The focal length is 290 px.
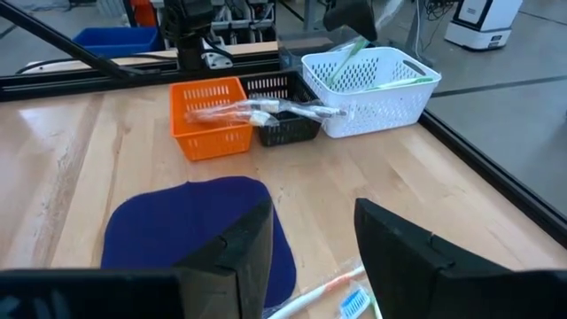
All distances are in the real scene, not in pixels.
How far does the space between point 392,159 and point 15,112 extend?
64.2 centimetres

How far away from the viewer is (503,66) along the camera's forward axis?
2.832 m

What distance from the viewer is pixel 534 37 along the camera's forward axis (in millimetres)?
3440

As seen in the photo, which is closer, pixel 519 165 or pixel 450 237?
pixel 450 237

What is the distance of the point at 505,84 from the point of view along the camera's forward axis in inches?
99.27

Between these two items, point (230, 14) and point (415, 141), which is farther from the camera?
point (230, 14)

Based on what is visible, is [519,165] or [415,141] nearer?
[415,141]

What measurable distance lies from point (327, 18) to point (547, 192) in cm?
186.5

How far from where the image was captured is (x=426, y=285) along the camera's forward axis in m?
0.060

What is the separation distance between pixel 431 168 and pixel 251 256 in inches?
15.98

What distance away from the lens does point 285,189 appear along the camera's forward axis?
1.228 feet

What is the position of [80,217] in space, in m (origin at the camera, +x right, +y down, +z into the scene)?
(-0.240, 0.066, 0.333)

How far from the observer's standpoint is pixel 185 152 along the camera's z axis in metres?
0.389

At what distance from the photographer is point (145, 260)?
0.959 feet

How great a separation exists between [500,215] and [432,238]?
359 millimetres

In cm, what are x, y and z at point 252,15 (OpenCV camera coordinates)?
(-23.6, -105.0, 205.4)

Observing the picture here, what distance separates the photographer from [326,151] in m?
0.435

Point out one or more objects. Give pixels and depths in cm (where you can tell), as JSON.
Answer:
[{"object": "black basket", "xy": [283, 120]}, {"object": "orange basket", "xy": [211, 143], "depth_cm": 39.0}]
